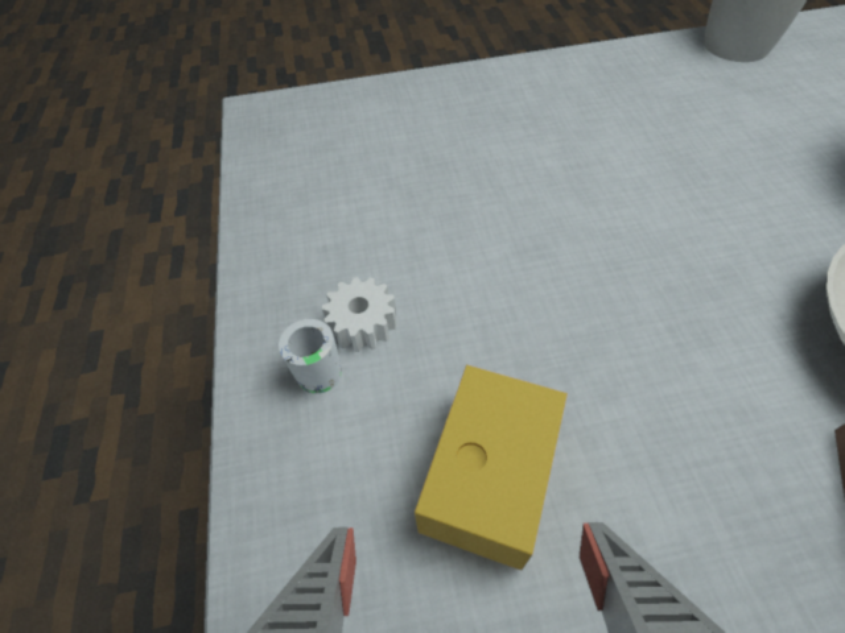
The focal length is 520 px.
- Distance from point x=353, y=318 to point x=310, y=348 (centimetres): 3
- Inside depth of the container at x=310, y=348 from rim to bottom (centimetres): 3
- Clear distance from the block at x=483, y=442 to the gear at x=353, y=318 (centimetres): 6
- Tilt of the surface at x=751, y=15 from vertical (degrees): 5
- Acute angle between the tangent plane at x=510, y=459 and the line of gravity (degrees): 90
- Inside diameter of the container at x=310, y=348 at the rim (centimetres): 2
